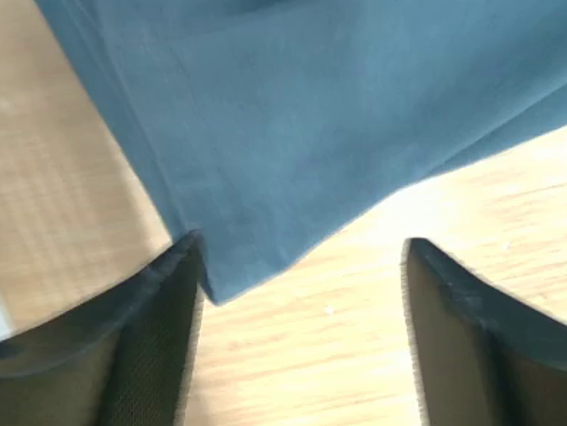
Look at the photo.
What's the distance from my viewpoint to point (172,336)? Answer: 11.9cm
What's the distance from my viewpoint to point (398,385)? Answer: 27.6cm
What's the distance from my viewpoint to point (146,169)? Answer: 23.1cm
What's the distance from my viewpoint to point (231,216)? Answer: 23.9cm
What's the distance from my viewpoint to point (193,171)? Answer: 23.1cm
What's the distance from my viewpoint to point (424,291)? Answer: 12.2cm
